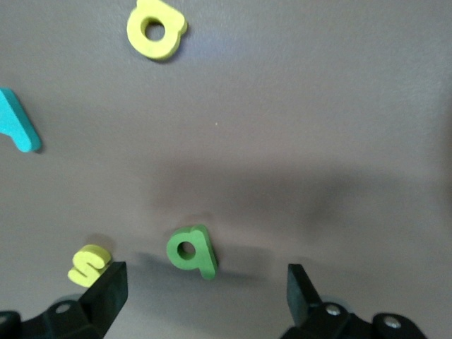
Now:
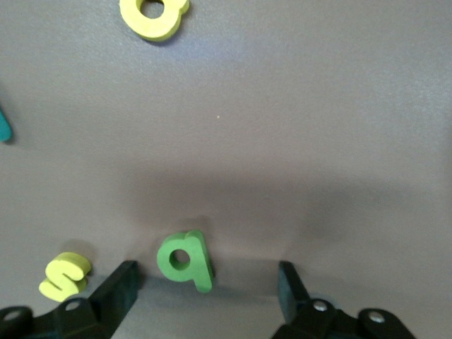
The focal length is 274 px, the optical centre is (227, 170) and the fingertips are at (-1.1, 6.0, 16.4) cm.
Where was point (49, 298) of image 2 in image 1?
[77, 283]
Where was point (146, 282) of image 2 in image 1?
[158, 270]
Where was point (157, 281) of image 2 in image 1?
[168, 269]
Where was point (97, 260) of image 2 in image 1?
[116, 251]
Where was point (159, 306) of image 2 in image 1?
[170, 291]
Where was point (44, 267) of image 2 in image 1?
[72, 257]
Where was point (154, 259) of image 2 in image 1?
[164, 250]
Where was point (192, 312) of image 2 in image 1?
[200, 296]
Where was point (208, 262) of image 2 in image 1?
[212, 253]
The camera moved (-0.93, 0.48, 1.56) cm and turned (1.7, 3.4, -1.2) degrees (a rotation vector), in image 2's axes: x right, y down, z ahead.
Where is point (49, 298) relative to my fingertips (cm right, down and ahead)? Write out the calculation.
Match in image 1: (77, 283)
Lens distortion: small
Corrected for the turn = (77, 283) rotated by (-1.7, -3.4, 1.2) degrees = (50, 293)
Shift in y = 293 - 298 = -5 px, too small to triangulate
Estimated depth ~ 14.9 cm
Right of the camera = (x - centre x) * depth / focal length = (49 - 227) * 14.9 / 274 = -9.7 cm
Down from the camera = (y - centre y) * depth / focal length = (298 - 170) * 14.9 / 274 = 7.0 cm
Offset = (right, down, depth) - fingertips = (-9.7, 7.0, 14.9) - (-1.1, 6.0, 16.4) = (-8.6, 1.0, -1.5) cm
Between the fingers? no
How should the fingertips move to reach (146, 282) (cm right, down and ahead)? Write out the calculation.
Match in image 1: (158, 270)
Lens distortion: small
Corrected for the turn = (158, 270) rotated by (-1.7, -3.4, 1.2) degrees = (137, 279)
Shift in x = 137 - 146 = -9 px, too small to triangulate
Estimated depth ~ 14.7 cm
Right of the camera = (x - centre x) * depth / focal length = (146 - 227) * 14.7 / 274 = -4.3 cm
Down from the camera = (y - centre y) * depth / focal length = (282 - 170) * 14.7 / 274 = 6.0 cm
Offset = (right, down, depth) - fingertips = (-4.3, 6.0, 14.7) - (-1.1, 6.0, 16.4) = (-3.2, 0.0, -1.7) cm
Between the fingers? maybe
